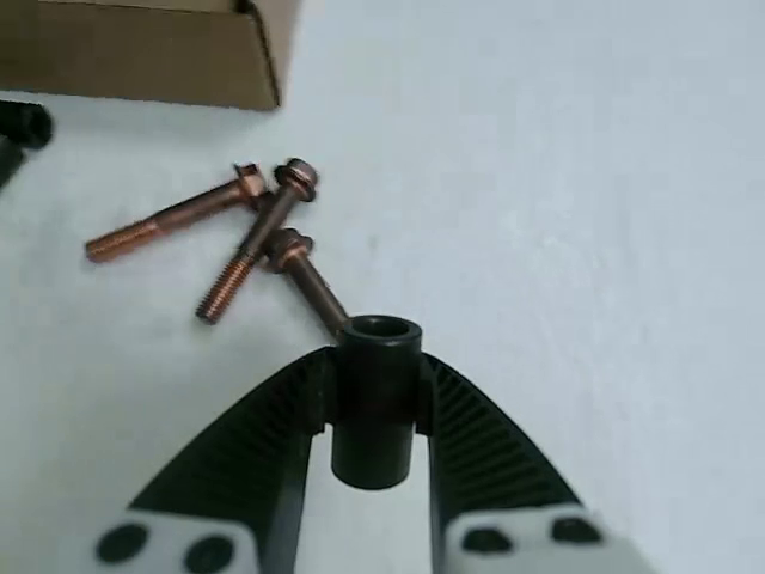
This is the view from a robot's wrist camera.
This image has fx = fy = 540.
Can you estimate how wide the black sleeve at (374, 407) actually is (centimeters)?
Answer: 2.0 cm
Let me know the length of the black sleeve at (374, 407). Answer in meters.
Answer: 0.043 m
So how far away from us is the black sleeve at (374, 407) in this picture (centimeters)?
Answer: 12.6 cm
